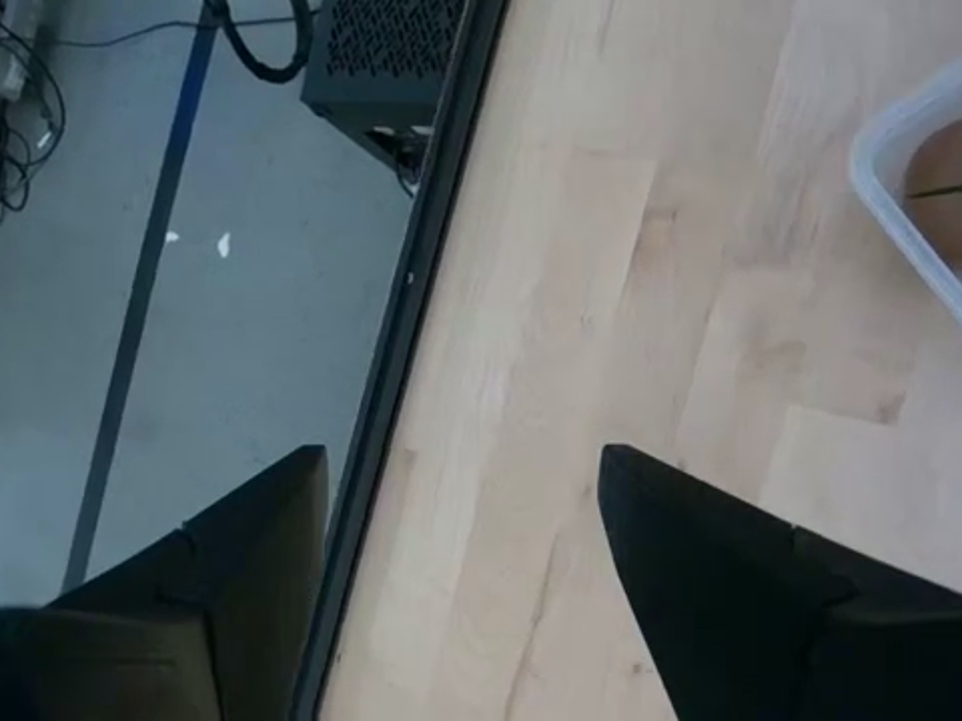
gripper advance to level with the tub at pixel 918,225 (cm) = 19.0
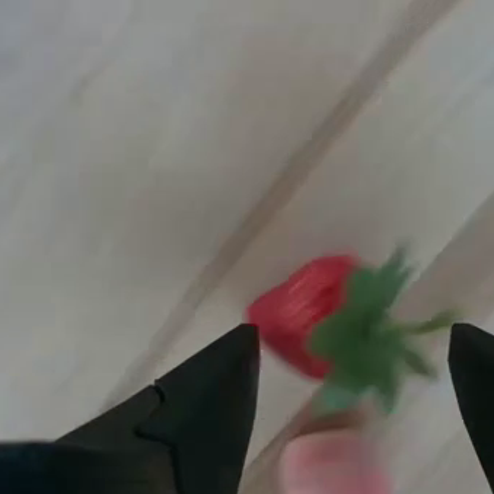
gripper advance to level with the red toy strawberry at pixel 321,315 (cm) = 1.5
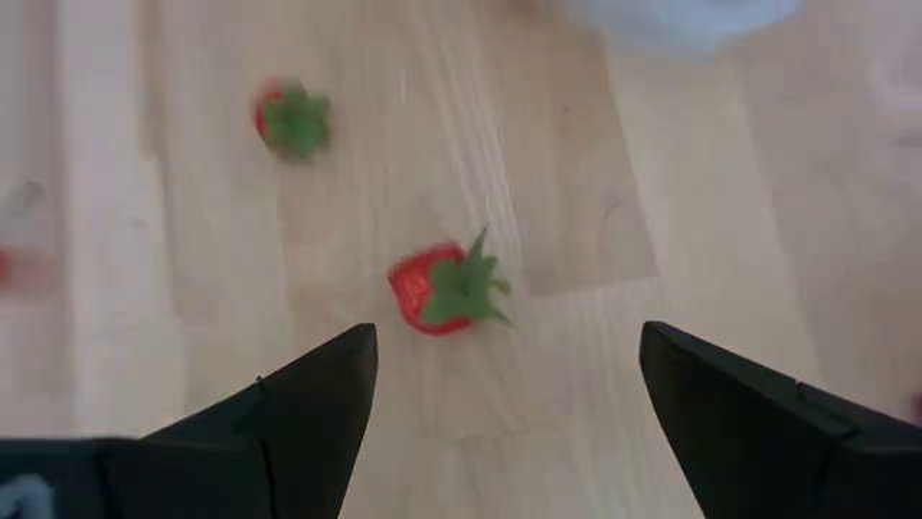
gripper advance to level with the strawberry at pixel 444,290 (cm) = 5.1
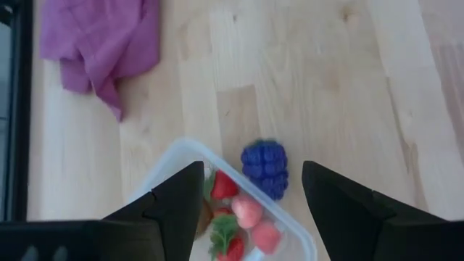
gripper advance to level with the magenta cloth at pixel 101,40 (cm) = 22.2
